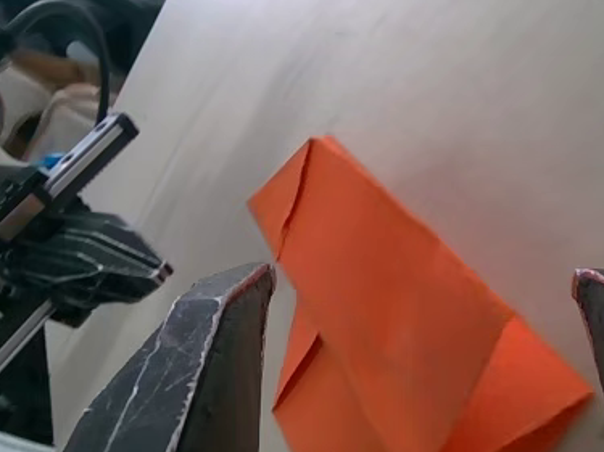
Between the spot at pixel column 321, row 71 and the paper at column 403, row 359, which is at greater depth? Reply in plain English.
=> Out of the spot at pixel column 321, row 71 and the paper at column 403, row 359, the one further from the camera is the spot at pixel column 321, row 71.
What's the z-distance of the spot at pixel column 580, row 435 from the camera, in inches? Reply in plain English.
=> Looking through the camera, the spot at pixel column 580, row 435 is about 4.1 inches away.
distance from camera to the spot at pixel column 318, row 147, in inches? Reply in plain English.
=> Along the camera's viewing axis, the spot at pixel column 318, row 147 is 8.4 inches out.
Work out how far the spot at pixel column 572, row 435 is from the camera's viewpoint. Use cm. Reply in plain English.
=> The spot at pixel column 572, row 435 is at a depth of 10.6 centimetres.
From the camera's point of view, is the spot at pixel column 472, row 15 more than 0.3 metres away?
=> Nope.
